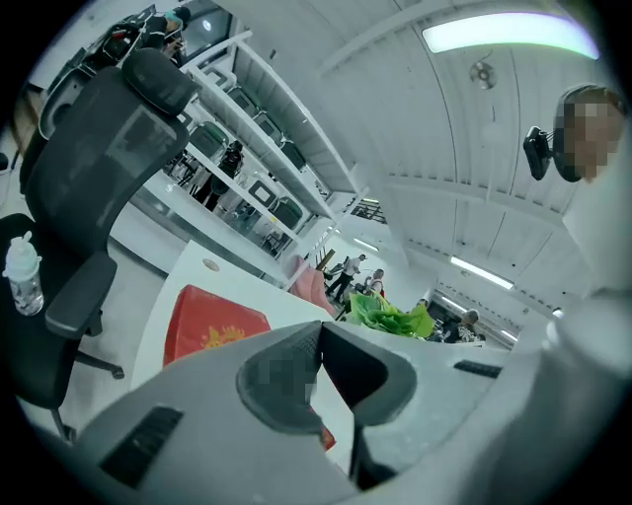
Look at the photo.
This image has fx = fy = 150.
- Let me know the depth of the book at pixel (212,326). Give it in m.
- Approximately 0.172m.
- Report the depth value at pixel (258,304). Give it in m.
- Around 0.422m.
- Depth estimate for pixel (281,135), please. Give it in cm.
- I'd say 106.7cm.
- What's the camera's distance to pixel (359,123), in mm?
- 1709mm, roughly.
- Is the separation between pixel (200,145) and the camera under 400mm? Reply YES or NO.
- NO.
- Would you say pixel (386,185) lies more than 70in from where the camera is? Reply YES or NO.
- YES.
